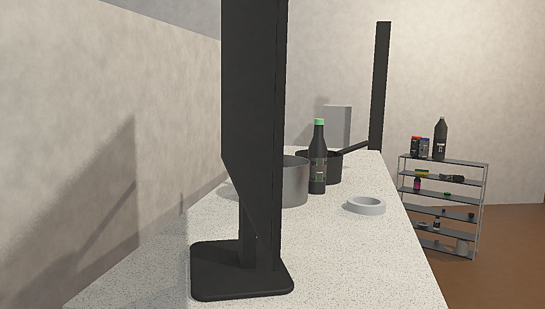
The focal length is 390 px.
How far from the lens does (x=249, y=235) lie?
69.0 cm

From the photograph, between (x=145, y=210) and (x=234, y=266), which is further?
(x=145, y=210)

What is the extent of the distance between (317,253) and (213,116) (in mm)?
1183

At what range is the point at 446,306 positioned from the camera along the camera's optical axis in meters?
0.615

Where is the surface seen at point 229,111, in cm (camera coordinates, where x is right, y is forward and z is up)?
(-8.7, 78.4, 8.5)

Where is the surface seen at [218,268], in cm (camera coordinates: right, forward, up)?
(-9.7, 69.9, -20.2)

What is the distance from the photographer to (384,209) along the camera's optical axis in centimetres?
104.7

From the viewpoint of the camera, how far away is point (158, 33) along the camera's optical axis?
1.280 meters

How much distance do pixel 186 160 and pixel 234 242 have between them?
81.1cm

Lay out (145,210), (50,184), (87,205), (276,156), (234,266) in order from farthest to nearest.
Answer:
(145,210) → (87,205) → (50,184) → (234,266) → (276,156)

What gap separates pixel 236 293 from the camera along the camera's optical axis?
0.618 m

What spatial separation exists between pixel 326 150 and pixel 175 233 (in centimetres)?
53.0

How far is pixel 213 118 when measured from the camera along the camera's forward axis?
1.854m

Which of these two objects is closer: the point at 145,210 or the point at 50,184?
the point at 50,184

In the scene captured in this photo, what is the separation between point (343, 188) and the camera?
4.223ft

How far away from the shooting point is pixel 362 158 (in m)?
1.822

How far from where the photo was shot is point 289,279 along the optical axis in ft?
2.188

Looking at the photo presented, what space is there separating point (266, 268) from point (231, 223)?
264 mm

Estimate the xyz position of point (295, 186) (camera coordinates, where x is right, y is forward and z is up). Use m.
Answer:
(0.064, 1.072, -0.087)

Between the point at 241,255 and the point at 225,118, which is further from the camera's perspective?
the point at 225,118

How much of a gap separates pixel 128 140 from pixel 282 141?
2.876 feet

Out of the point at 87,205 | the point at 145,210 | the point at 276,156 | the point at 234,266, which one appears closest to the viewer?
the point at 276,156

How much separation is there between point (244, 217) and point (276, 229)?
294mm
